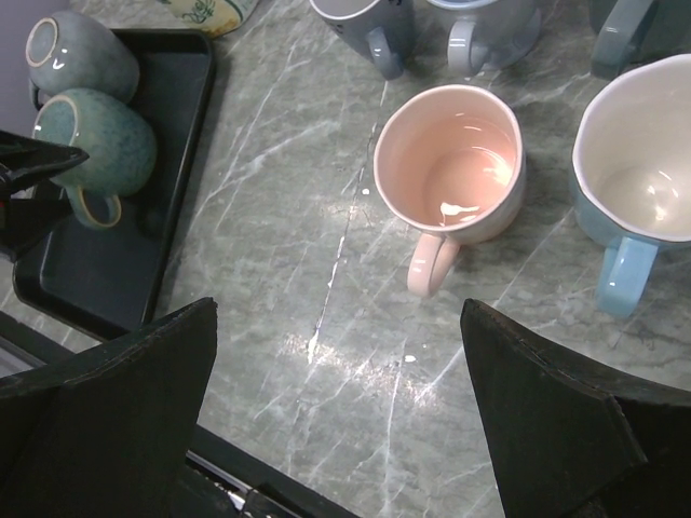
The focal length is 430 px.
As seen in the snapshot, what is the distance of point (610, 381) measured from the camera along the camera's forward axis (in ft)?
0.253

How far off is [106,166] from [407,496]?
40.4 cm

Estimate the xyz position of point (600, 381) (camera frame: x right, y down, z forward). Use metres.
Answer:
(0.045, 0.023, 0.077)

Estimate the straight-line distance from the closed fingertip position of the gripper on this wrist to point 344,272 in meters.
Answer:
0.214

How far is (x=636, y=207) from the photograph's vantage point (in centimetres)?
27.9

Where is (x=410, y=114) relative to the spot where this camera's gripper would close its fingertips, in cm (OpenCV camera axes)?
(4.1, -10.7, 11.6)

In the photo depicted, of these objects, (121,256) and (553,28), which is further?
(121,256)

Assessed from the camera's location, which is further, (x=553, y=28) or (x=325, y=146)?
(x=325, y=146)

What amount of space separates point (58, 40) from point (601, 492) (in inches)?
21.87

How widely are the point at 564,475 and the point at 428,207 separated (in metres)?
0.270

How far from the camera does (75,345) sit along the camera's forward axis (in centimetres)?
50.0

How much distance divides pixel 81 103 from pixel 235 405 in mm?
324

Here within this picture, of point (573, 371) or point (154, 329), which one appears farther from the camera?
point (154, 329)

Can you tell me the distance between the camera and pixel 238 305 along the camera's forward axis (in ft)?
1.333

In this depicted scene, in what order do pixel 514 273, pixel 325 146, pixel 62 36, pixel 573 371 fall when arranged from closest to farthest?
pixel 573 371 < pixel 514 273 < pixel 325 146 < pixel 62 36

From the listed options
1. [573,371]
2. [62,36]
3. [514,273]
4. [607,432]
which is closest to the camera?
[607,432]

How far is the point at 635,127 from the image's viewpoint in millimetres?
211

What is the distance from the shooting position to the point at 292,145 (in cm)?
40.0

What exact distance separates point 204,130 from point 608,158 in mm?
375

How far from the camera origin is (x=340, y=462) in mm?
347

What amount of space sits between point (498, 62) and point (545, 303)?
184 millimetres

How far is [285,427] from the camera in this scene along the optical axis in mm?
372

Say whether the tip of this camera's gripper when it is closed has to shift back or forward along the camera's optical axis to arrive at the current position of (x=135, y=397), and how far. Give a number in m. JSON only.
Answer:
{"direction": "back", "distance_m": 0.055}

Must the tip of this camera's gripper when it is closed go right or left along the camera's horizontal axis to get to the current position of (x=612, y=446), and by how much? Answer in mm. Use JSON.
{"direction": "right", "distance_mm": 43}

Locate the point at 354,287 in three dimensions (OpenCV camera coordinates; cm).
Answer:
(0.1, 2.6, 35.9)

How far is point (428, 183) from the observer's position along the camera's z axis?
33.2cm

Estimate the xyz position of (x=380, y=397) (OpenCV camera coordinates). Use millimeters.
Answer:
(22, 112, 339)
